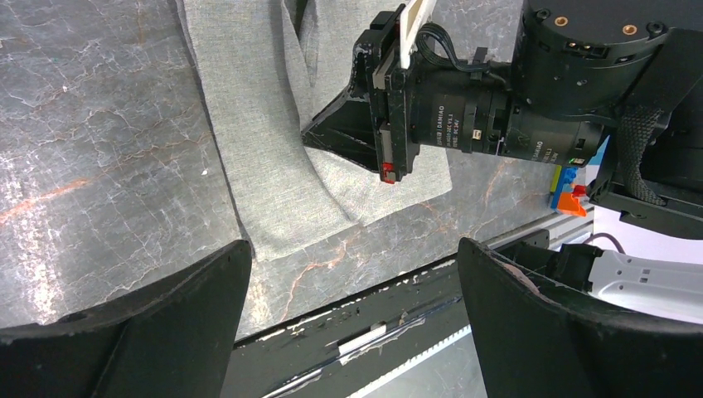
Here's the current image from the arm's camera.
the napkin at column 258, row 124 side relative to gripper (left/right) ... Left
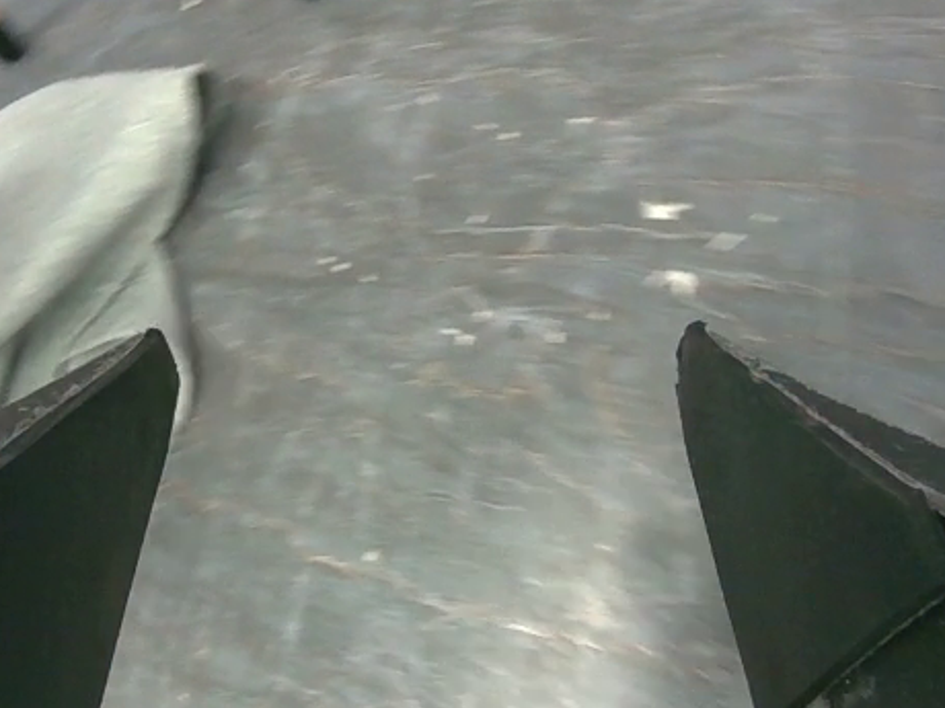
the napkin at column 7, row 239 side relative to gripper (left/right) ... Left
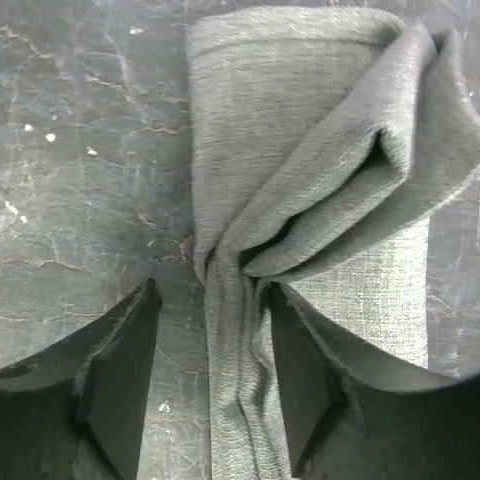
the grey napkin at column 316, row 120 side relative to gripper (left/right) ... Right
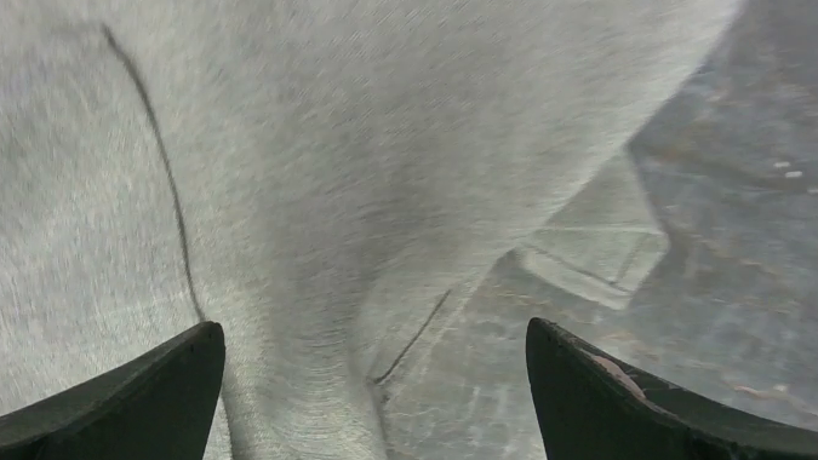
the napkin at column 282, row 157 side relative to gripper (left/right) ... Left
